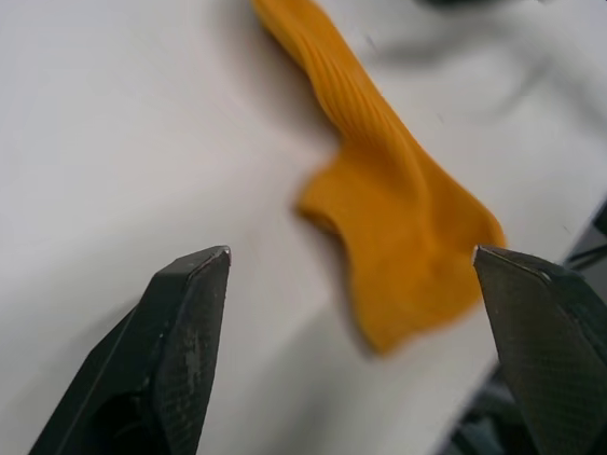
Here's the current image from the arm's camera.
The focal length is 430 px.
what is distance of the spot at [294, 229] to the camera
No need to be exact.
Approx. 16cm
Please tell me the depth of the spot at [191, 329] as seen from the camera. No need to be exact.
Approx. 7cm
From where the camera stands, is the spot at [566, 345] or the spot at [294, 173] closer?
The spot at [566, 345]
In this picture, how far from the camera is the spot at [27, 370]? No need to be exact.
Approx. 11cm
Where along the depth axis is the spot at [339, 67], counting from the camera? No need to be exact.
Approx. 17cm
